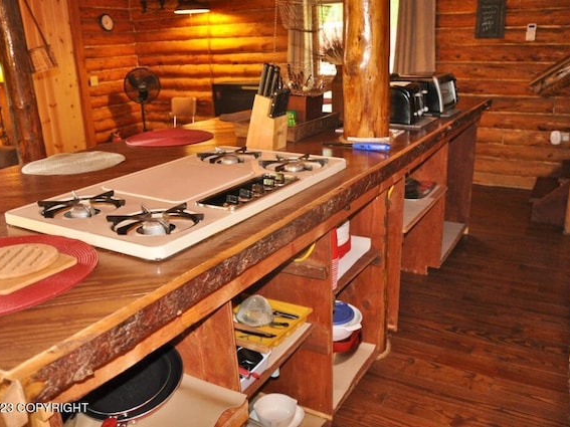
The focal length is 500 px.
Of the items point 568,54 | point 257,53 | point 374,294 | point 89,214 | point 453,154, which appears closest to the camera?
point 89,214

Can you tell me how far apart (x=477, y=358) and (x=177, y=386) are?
1.61m

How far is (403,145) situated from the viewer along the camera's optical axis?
2097mm

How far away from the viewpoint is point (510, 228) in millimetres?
3874

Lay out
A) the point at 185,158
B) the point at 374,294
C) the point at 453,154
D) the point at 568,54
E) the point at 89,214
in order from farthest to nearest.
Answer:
1. the point at 568,54
2. the point at 453,154
3. the point at 374,294
4. the point at 185,158
5. the point at 89,214

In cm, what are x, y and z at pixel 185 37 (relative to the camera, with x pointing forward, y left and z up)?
(660, 130, 229)

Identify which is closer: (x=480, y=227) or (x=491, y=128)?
(x=480, y=227)

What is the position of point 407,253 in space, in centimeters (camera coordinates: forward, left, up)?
(320, -78, -26)

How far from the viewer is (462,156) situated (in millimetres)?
3515

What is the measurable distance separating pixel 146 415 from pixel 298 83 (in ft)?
5.32

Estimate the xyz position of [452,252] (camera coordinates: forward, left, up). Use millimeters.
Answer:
(3461, -1161, -271)

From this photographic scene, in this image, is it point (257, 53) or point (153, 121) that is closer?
point (257, 53)

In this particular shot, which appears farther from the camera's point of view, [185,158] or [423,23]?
[423,23]

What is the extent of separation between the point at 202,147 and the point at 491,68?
3.78m

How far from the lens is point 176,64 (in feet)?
22.3

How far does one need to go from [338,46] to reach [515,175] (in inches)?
127

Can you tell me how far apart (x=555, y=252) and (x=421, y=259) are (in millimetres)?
1021

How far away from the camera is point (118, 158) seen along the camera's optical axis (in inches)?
76.2

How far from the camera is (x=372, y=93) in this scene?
211cm

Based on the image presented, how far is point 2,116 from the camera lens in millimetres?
5582

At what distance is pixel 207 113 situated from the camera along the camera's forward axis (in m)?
6.77

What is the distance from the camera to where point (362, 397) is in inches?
82.6

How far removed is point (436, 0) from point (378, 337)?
391 centimetres
